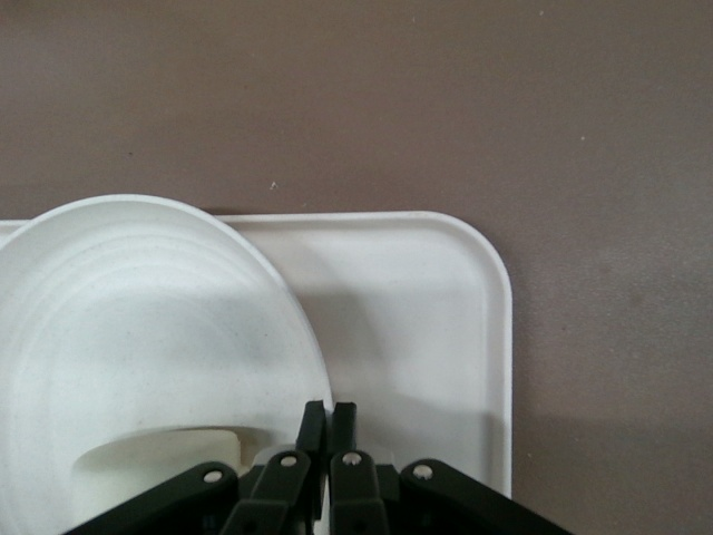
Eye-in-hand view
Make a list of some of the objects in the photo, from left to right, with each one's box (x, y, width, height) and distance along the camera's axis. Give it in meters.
1. white plate: [0, 195, 331, 340], 0.180 m
2. white rectangular tray: [219, 212, 292, 283], 0.175 m

